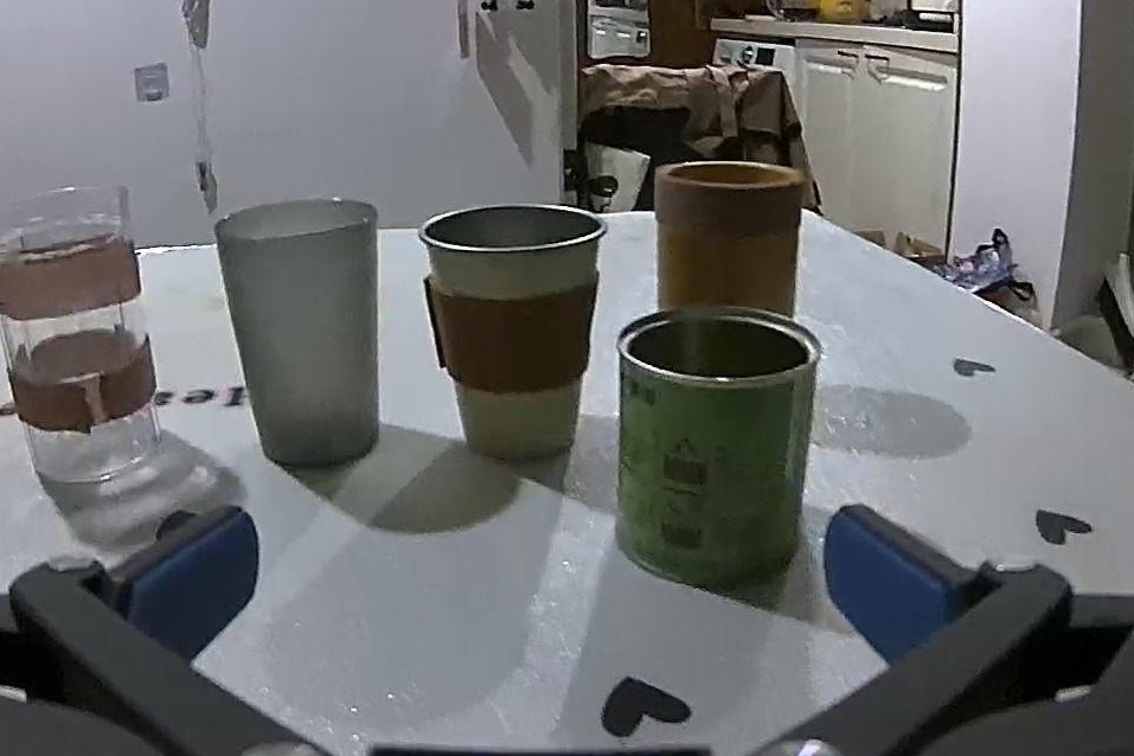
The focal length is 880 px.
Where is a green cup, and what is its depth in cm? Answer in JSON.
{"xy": [709, 446], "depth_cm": 28.8}
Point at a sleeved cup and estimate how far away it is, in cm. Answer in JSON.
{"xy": [513, 327], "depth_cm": 37.3}
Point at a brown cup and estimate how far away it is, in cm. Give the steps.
Pixel: (728, 241)
Edge pixels: (656, 232), (798, 240)
Size in pixels = sqrt((798 - 656)^2 + (240 - 232)^2) = 142 px
True size: about 6.7 cm
Depth = focal length * true size / size in pixels = 880 * 6.7 / 142 = 41.5 cm
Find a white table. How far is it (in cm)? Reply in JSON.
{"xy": [1062, 421], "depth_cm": 40.5}
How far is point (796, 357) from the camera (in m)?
0.322
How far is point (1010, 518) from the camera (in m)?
0.328
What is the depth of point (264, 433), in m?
0.399
